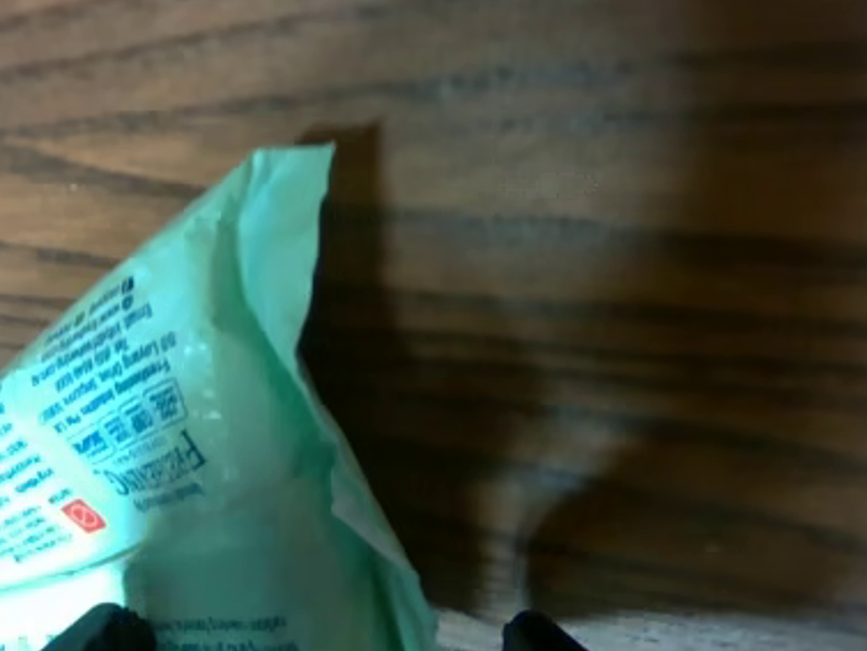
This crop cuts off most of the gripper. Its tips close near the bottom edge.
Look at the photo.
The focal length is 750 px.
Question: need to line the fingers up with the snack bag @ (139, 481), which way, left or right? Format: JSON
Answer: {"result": "left"}

